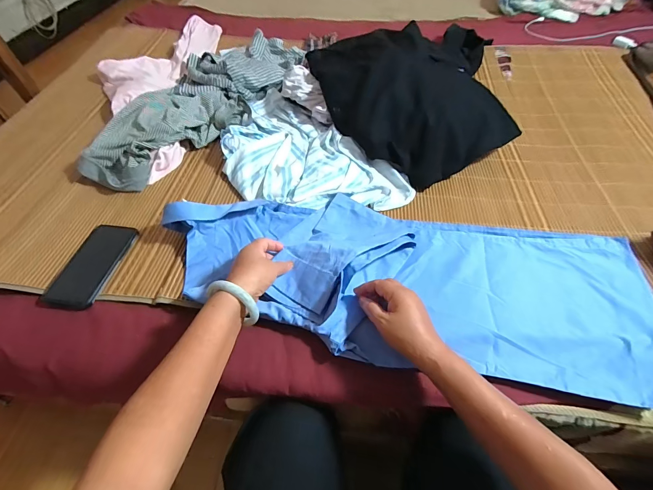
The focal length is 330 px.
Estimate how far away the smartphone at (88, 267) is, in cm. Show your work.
Opposite edges: (123, 226), (60, 308)
Physical size across the view ≈ 17.3 cm
Apparent size = √((123 - 60)² + (308 - 226)²) = 103 px
Depth = focal length · physical size / apparent size = 330 · 17.3 / 103 = 55.4 cm
